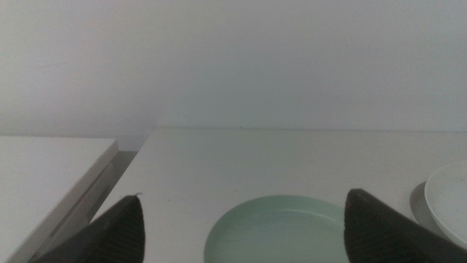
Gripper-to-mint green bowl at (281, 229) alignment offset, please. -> right 52 mm and down 172 mm
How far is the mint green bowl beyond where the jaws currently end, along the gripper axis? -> 220 mm
